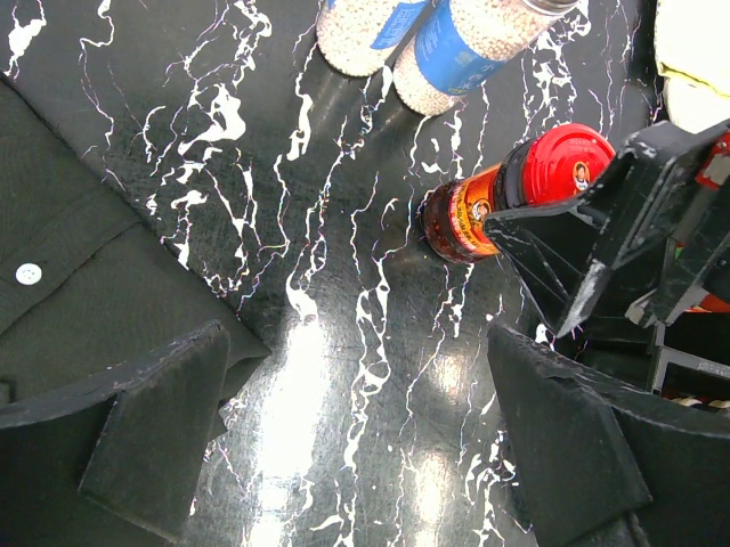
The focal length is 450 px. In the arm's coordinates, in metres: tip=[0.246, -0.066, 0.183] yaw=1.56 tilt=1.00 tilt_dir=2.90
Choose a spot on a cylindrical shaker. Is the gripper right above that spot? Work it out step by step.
Cylindrical shaker: at (358, 31)
Spot straight below the gripper: (278, 326)
Offset right in the image ≈ 0.038 m
Offset up in the image ≈ 0.195 m
Image right, in the arm's axes = (cos(yaw), sin(yaw)) = (cos(1.56), sin(1.56)) = (0.011, 1.000)
Image up, in the arm's axes = (-sin(yaw), cos(yaw)) = (-1.000, 0.011)
Move = offset right · image right + offset up · image up = 0.038 · (0.011, 1.000) + 0.195 · (-1.000, 0.011) = (-0.195, 0.040) m
Target = tip + move = (0.246, -0.066) + (-0.195, 0.040) = (0.051, -0.026) m
Distance to move = √((-0.195)² + 0.040²) = 0.199 m
Lined up (within 0.02 m)? 0.199 ≥ 0.02, so no
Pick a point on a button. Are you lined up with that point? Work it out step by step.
Button: at (29, 274)
Spot straight below the gripper: (278, 326)
Offset right in the image ≈ -0.140 m
Offset up in the image ≈ 0.028 m
Image right, in the arm's axes = (cos(yaw), sin(yaw)) = (cos(1.56), sin(1.56)) = (0.011, 1.000)
Image up, in the arm's axes = (-sin(yaw), cos(yaw)) = (-1.000, 0.011)
Move = offset right · image right + offset up · image up = -0.140 · (0.011, 1.000) + 0.028 · (-1.000, 0.011) = (-0.030, -0.140) m
Target = tip + move = (0.246, -0.066) + (-0.030, -0.140) = (0.216, -0.206) m
Distance to move = √((-0.030)² + (-0.140)²) = 0.143 m
Lined up (within 0.02 m)? 0.143 ≥ 0.02, so no
